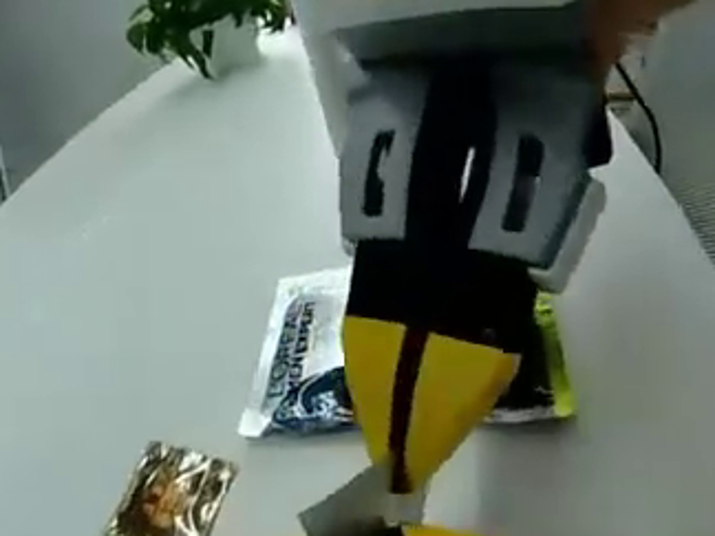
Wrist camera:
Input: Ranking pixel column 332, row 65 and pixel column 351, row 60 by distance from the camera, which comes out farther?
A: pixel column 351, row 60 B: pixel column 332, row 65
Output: B
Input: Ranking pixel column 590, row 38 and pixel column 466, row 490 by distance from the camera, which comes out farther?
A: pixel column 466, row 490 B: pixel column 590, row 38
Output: A
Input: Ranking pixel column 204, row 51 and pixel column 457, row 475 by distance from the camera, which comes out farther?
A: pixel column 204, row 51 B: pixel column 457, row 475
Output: A
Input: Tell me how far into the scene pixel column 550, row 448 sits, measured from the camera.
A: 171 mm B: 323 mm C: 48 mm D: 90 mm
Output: A
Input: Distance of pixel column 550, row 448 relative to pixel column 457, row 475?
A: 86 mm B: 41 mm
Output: B
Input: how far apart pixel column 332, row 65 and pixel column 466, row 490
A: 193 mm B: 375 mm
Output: A
